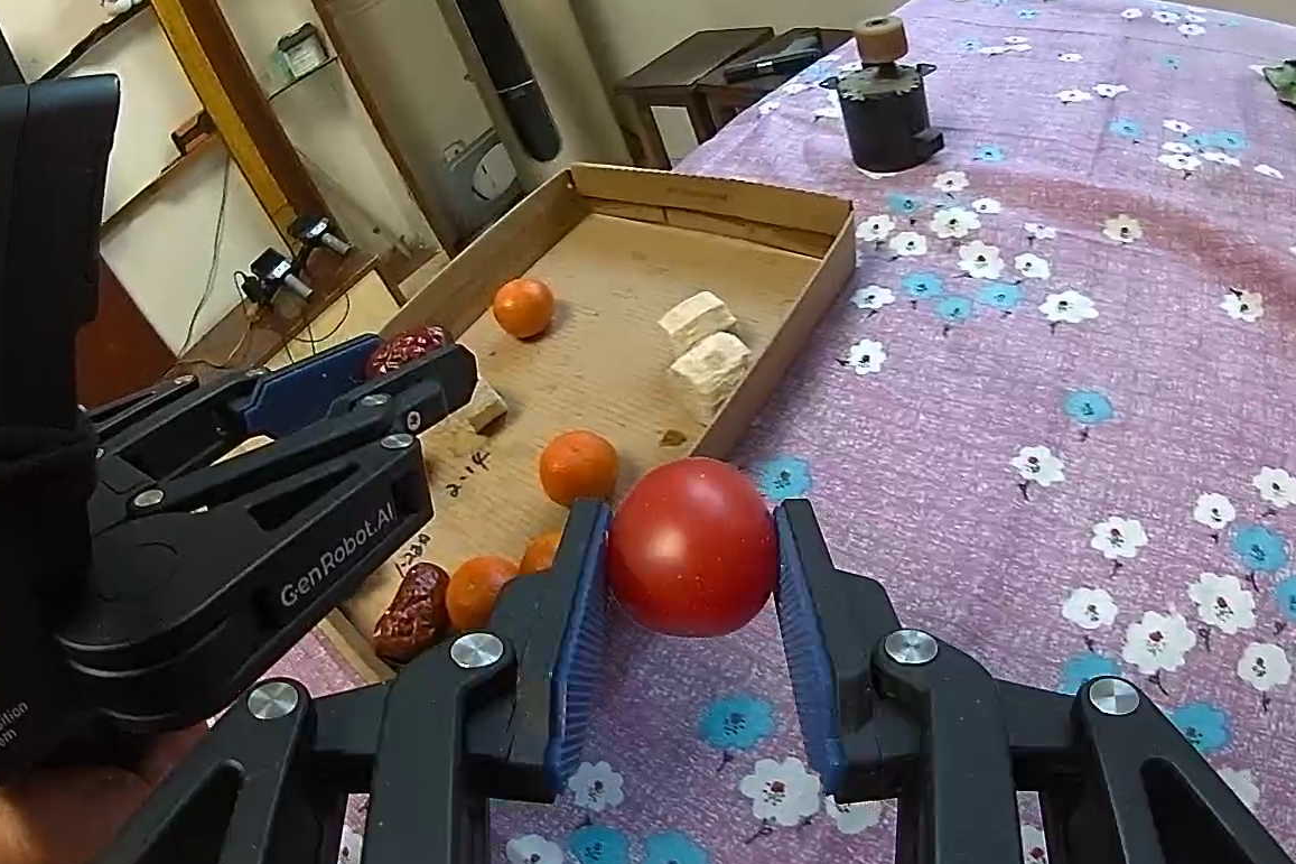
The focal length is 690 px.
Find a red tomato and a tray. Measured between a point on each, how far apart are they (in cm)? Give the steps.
Red tomato: at (689, 548), depth ≈ 10.5 cm
Tray: at (757, 208), depth ≈ 37.2 cm
Offset across the image ≈ 11.2 cm
Depth offset = 37.2 − 10.5 = 26.7 cm
Distance = √(offset across the image² + depth offset²) = √(11.2² + 26.7²) = 29.0 cm
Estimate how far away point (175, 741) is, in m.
0.078
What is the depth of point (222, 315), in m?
1.756
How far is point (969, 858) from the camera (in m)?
0.044
